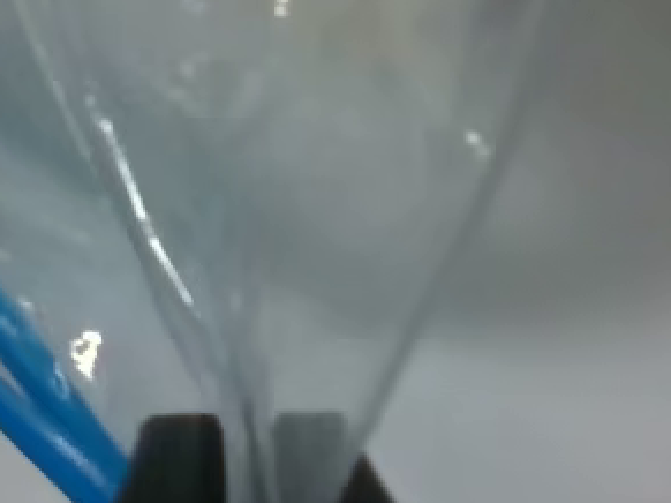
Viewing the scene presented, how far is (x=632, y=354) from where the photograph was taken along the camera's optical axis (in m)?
0.160

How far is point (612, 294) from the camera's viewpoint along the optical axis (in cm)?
16.0

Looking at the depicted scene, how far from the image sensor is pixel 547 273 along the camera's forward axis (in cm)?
16.7

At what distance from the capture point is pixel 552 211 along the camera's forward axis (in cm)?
16.5

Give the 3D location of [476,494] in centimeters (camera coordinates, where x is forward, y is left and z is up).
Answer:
(18.1, -1.7, -3.1)

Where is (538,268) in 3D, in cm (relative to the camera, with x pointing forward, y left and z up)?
(16.8, -2.4, -0.2)

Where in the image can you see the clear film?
[245, 181]

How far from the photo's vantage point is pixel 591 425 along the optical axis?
0.544 ft

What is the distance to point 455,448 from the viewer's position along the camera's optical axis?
183 millimetres

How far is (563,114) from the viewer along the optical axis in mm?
161

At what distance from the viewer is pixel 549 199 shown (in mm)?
165
